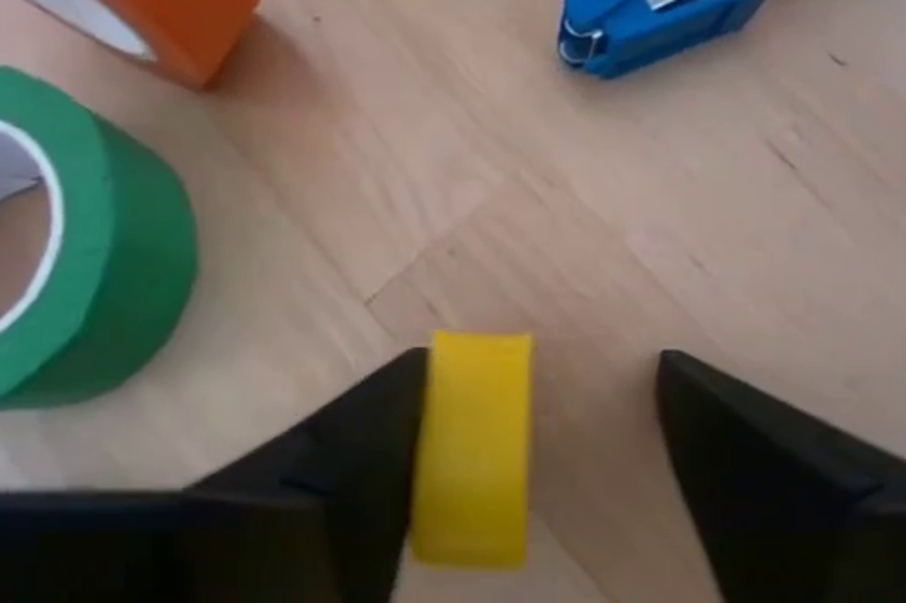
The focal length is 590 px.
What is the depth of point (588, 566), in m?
0.107
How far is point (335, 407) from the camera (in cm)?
7.9
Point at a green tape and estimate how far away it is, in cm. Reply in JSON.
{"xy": [31, 243], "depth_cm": 12.1}
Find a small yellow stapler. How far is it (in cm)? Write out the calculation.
Position in the image: (474, 441)
Edge pixels: (467, 569), (475, 334)
Size in pixels = √((475 − 467)² + (569 − 334)²) = 235 px
Actual size ≈ 3.5 cm
Distance = focal length × actual size / size in pixels = 590 × 3.5 / 235 = 8.8 cm
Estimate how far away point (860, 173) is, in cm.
11.6
